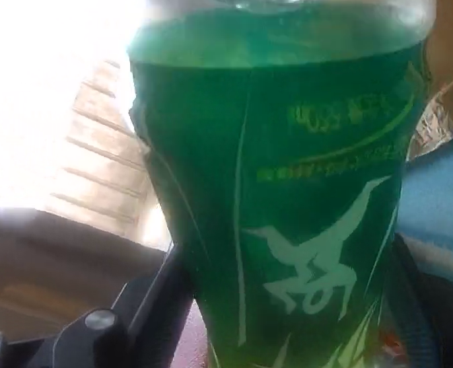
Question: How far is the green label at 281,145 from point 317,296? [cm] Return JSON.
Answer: {"estimate_cm": 4.1}

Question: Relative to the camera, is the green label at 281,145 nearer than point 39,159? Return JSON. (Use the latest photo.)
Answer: {"estimate": true}

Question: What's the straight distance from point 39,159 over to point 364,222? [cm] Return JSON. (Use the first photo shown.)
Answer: {"estimate_cm": 218.0}

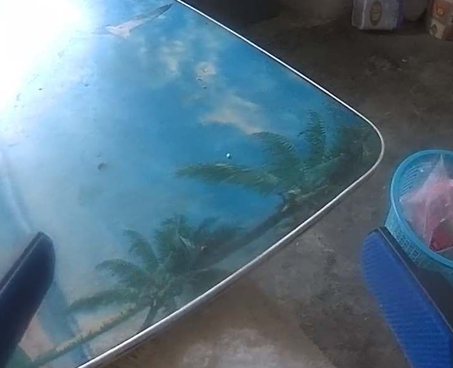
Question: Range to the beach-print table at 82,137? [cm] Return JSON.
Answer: {"estimate_cm": 28.4}

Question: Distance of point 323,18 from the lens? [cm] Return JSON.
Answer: {"estimate_cm": 140.0}

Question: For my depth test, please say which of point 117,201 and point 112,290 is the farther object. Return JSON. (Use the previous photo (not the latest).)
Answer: {"estimate": "point 117,201"}

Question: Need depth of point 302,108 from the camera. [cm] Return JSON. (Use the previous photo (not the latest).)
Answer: {"estimate_cm": 7.1}

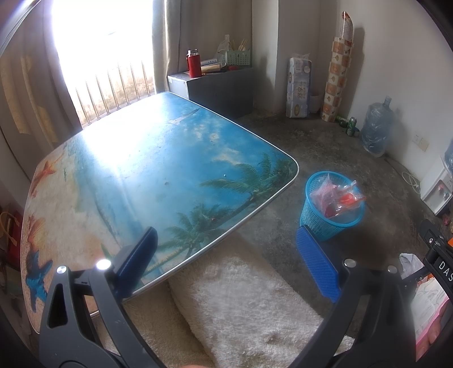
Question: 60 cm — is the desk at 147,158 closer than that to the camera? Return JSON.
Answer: {"estimate": true}

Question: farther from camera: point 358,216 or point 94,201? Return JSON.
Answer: {"estimate": "point 358,216"}

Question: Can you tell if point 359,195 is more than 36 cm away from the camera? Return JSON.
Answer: {"estimate": true}

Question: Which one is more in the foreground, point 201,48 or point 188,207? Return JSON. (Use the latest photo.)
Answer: {"estimate": "point 188,207"}

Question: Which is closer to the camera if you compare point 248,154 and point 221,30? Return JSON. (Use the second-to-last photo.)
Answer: {"estimate": "point 248,154"}

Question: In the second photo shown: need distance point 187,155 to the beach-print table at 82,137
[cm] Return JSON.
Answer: {"estimate_cm": 8.4}

